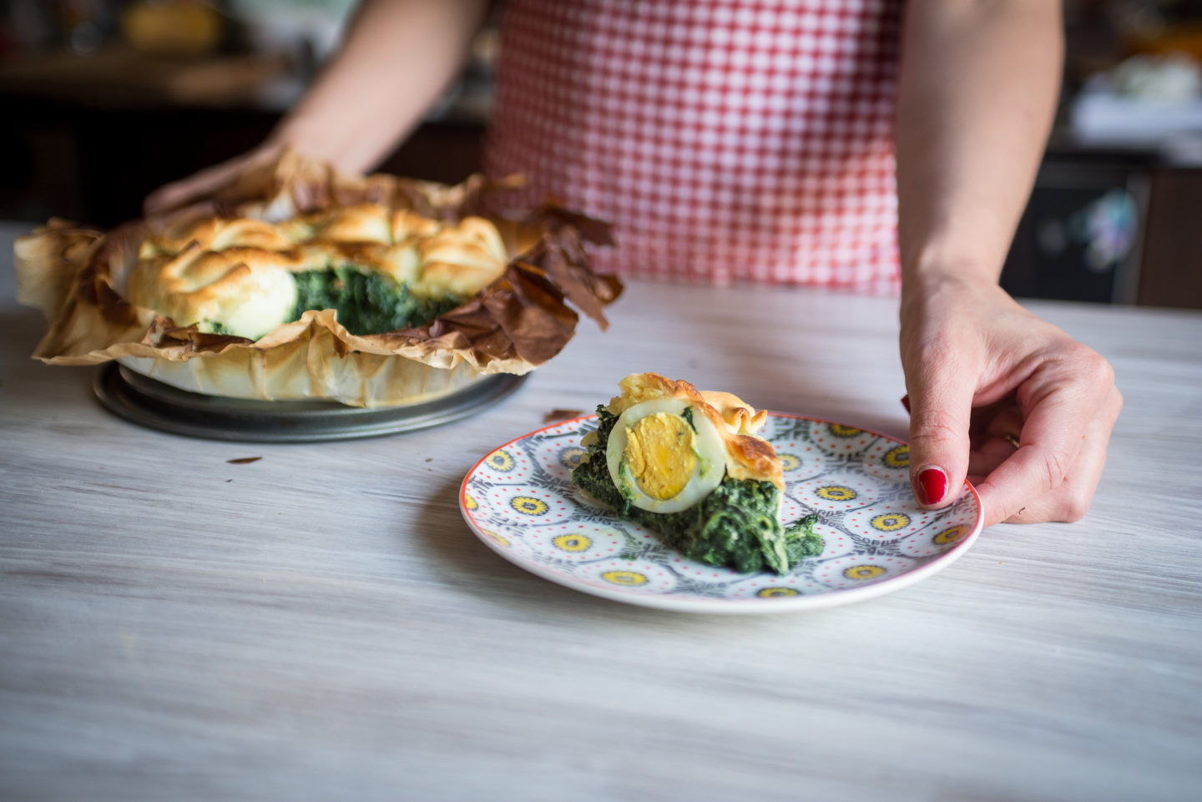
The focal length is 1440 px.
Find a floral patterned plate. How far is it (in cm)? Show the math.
Pixel: (669, 580)
Edge pixels: (463, 515), (978, 529)
Size in pixels = √((978 − 463)² + (529 − 515)²) = 515 px
Actual size ≈ 20.2 cm
Depth = focal length × actual size / size in pixels = 1440 × 20.2 / 515 = 56.5 cm
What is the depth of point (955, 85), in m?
0.776
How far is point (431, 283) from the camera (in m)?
0.744
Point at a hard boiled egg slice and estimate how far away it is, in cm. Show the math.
Pixel: (665, 455)
Edge pixels: (609, 436), (723, 474)
Size in pixels = √((723 − 609)² + (474 − 436)²) = 120 px
Actual size ≈ 4.7 cm
Depth = focal length × actual size / size in pixels = 1440 × 4.7 / 120 = 56.4 cm
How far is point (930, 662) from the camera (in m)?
0.508
